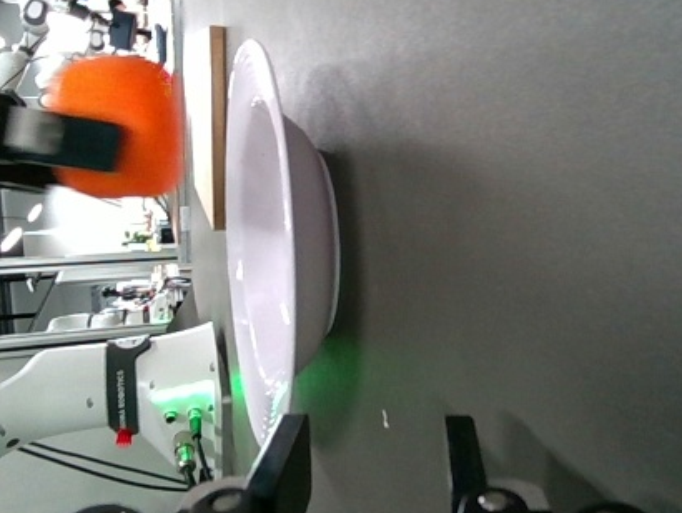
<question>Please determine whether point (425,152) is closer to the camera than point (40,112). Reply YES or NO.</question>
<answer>YES</answer>
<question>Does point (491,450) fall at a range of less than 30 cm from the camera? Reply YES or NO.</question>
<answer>YES</answer>
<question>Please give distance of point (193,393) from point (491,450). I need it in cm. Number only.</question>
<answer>73.2</answer>
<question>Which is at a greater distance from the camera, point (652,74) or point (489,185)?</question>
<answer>point (489,185)</answer>
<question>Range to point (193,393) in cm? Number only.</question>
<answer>86.5</answer>
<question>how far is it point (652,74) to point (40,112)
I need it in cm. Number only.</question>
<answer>29.1</answer>
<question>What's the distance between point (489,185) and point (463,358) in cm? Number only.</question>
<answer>5.5</answer>
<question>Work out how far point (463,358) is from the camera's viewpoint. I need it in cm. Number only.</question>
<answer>19.5</answer>
